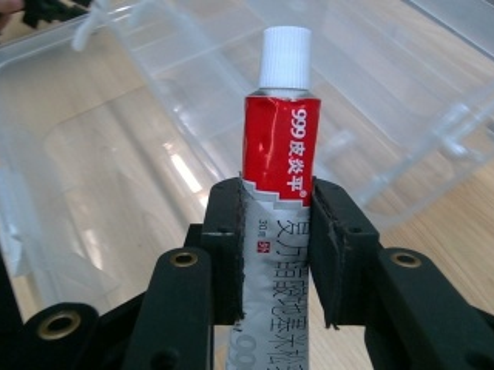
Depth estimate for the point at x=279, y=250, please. ~9.6 centimetres
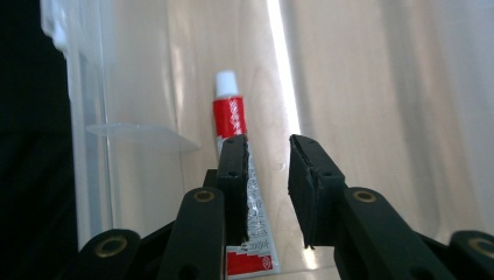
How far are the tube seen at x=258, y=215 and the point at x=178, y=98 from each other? ~10.1 centimetres
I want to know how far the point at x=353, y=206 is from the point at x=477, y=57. ~20.7 centimetres
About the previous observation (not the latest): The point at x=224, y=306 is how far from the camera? ~8.1 centimetres
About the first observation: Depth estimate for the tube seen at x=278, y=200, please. ~9.4 centimetres
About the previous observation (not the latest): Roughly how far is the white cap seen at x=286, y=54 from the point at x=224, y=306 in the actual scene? ~6.9 centimetres
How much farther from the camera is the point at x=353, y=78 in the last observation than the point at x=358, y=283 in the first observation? 11.2 centimetres
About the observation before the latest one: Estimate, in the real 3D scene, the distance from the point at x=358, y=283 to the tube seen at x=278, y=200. ~3.0 centimetres
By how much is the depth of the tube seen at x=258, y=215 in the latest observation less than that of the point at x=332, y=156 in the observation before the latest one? 18.9 centimetres
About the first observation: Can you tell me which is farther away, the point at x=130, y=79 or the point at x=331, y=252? the point at x=130, y=79
